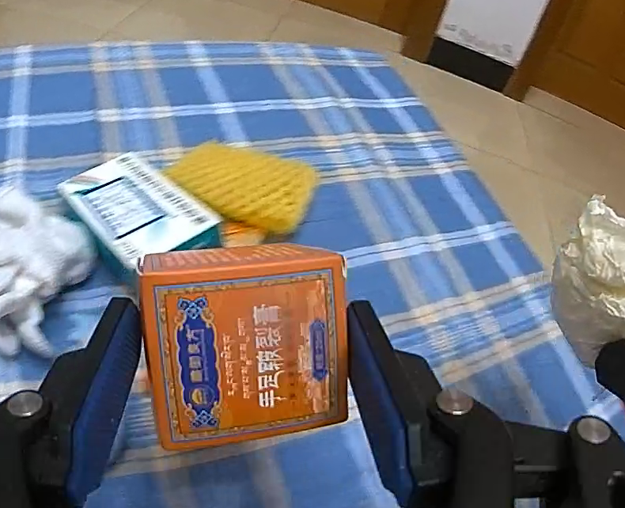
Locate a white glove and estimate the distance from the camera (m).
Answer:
(32, 279), 0.186 m

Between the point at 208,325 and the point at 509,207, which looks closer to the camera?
the point at 208,325

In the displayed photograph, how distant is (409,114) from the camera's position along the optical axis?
0.408 meters

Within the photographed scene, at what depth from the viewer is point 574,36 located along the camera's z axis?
5.682 ft

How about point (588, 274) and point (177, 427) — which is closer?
point (177, 427)

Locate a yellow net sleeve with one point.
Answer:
(245, 184)

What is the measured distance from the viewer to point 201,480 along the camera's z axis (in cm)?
18.8

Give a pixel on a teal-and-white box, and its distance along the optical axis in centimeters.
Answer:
(142, 216), 22.3 centimeters

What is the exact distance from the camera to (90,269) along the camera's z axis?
8.89 inches

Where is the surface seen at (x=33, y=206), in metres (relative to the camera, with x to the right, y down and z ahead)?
(-0.130, -0.020, 0.201)

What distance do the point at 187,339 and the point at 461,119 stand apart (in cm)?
162.1

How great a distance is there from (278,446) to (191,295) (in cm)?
12.9

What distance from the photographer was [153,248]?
20.9cm

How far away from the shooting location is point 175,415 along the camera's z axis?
0.105 metres

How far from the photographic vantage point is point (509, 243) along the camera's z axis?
333mm

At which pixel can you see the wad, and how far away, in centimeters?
(609, 287), 15.4 centimeters

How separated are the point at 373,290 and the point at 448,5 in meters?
1.669

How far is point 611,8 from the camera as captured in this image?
159.6cm

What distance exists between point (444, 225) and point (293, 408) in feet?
0.790

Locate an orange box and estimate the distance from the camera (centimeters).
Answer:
[249,343], 10.8 centimeters

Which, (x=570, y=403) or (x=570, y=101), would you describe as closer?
(x=570, y=403)

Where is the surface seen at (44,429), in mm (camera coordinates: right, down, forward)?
(-44, 31, 70)
